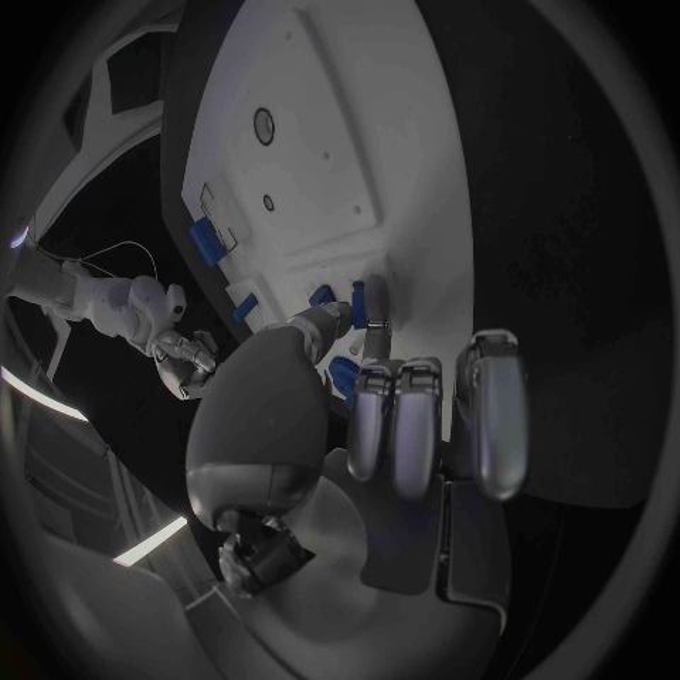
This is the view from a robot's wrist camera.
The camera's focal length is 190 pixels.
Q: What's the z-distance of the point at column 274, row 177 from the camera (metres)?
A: It's about 0.119 metres away.
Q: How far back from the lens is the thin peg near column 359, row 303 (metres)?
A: 0.132 metres, roughly.
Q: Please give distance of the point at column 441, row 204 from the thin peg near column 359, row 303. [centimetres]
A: Around 7.3 centimetres.
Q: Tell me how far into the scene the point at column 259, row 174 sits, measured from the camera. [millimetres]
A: Its depth is about 123 millimetres.
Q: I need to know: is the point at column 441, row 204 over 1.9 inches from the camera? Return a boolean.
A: true
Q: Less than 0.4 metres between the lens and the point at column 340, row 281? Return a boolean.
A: true
